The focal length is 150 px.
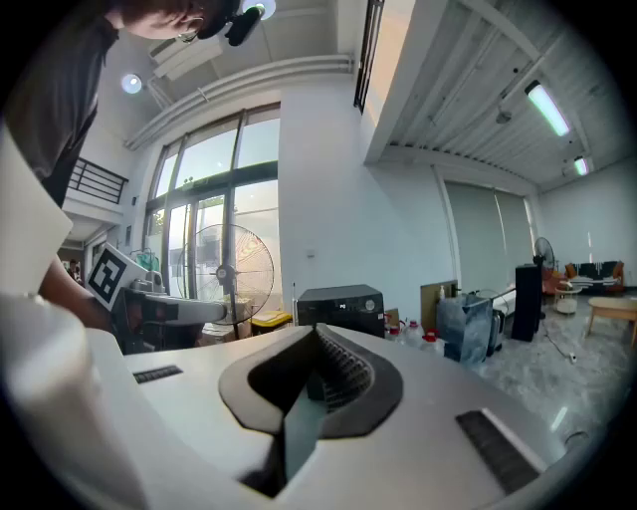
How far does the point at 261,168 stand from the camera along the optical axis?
2197mm

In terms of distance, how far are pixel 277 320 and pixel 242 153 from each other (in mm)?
2878

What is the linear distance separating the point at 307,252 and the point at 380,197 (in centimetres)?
118.7

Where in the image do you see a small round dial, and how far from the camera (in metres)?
(368, 306), 0.946 metres

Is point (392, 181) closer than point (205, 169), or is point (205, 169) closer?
point (392, 181)

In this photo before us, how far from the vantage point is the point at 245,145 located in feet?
7.693

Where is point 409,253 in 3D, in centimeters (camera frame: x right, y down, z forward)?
(115.4, 0.3, 173.3)

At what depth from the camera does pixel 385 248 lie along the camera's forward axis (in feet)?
5.748

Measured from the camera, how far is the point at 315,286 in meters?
1.758

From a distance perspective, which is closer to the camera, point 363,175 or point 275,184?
point 363,175

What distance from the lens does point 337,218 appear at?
5.931 ft

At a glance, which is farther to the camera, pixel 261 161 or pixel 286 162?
pixel 261 161

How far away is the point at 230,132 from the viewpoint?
7.874ft

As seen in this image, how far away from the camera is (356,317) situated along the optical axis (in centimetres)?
95.1

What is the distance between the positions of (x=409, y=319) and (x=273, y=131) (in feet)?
12.472

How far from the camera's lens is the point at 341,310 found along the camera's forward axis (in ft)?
3.159

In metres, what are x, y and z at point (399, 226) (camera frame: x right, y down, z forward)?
(1.035, -0.341, 1.765)

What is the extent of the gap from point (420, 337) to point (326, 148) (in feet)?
8.411
